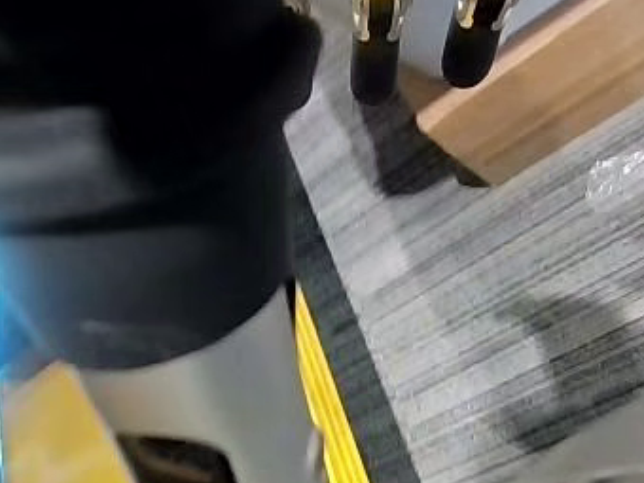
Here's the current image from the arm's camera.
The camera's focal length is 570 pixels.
Locate the floor with one point.
601,279
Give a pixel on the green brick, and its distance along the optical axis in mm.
No green brick in view, so I can't say.
